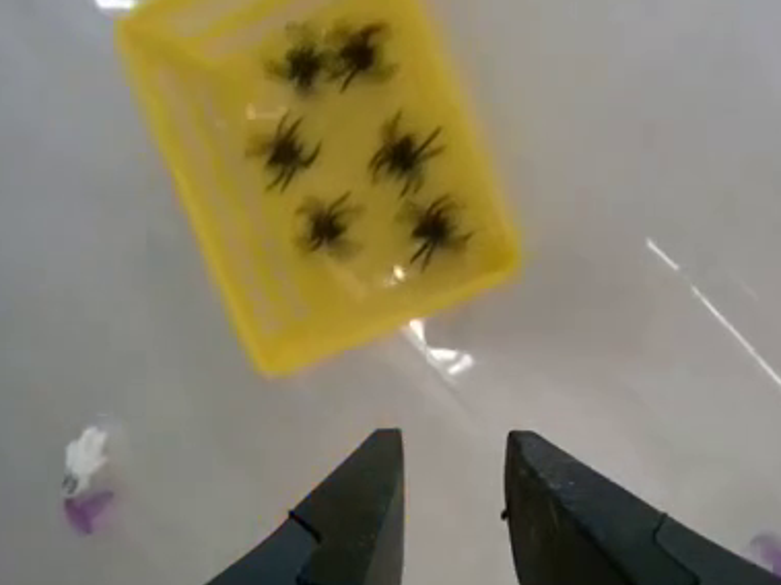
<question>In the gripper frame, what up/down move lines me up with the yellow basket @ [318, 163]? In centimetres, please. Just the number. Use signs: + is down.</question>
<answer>-3.1</answer>
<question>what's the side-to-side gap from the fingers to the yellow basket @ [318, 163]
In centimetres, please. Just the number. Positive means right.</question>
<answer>-5.0</answer>
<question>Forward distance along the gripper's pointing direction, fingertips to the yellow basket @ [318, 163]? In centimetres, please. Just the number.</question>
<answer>21.6</answer>
